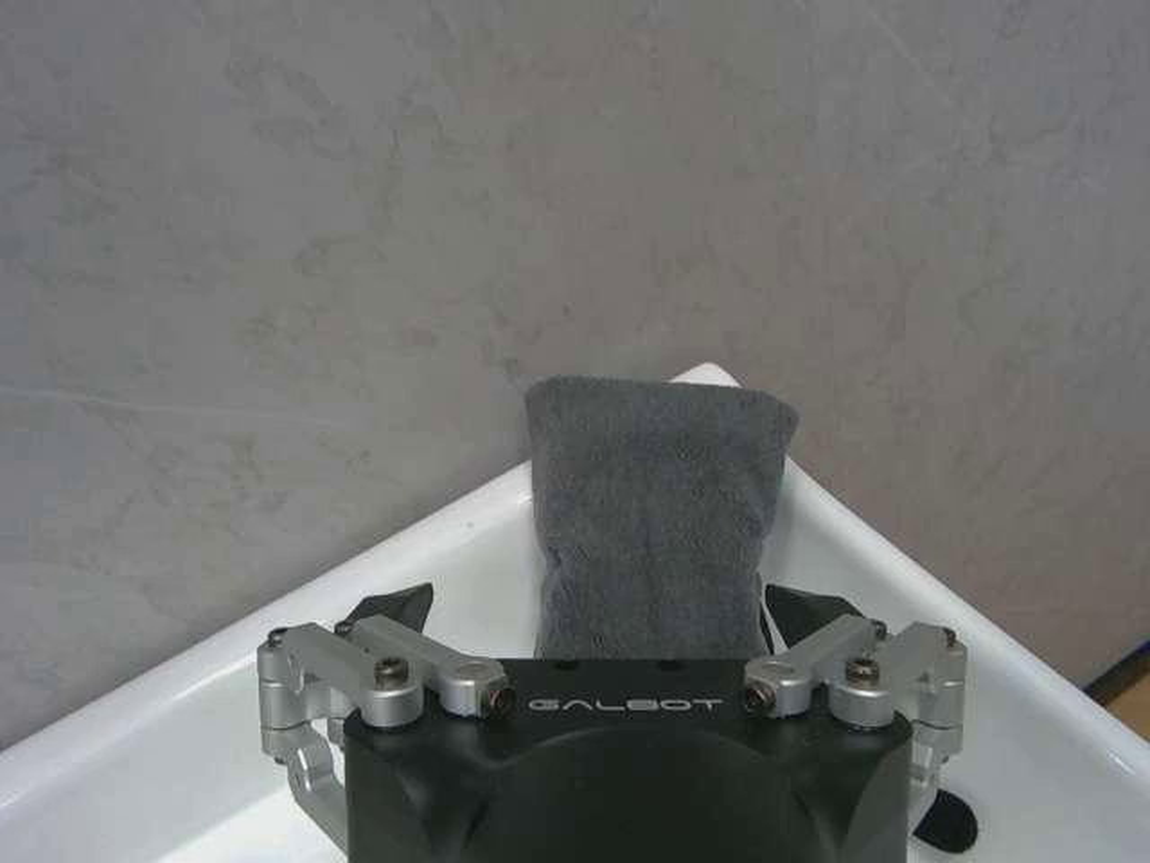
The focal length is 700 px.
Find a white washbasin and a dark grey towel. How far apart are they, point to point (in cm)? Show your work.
White washbasin: pixel (157, 772), depth ≈ 26.2 cm
Dark grey towel: pixel (656, 477), depth ≈ 24.1 cm
Gap in the image plane ≈ 21.7 cm
Depth gap = 26.2 - 24.1 = 2.1 cm
Straight-line distance = √(gap in the image plane² + depth gap²) = √(21.7² + 2.1²) = 21.8 cm
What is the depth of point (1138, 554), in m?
0.70
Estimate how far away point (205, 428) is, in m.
0.23
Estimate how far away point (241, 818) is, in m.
0.28
